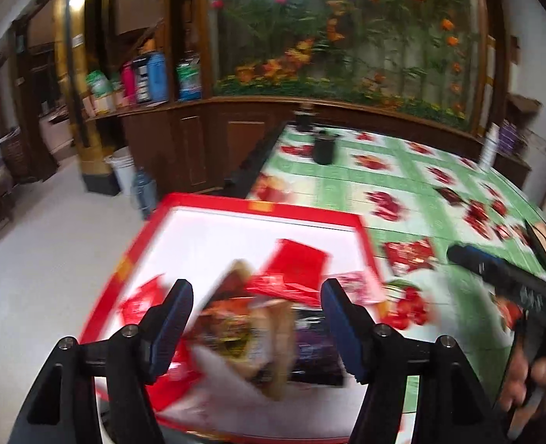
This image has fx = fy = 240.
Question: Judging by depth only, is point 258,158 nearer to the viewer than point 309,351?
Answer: no

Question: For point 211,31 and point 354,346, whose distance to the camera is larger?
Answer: point 211,31

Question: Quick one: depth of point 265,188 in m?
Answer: 0.390

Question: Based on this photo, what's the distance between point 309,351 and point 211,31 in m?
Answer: 1.597

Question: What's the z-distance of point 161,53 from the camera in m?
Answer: 1.137

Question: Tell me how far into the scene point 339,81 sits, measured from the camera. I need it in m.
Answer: 1.204

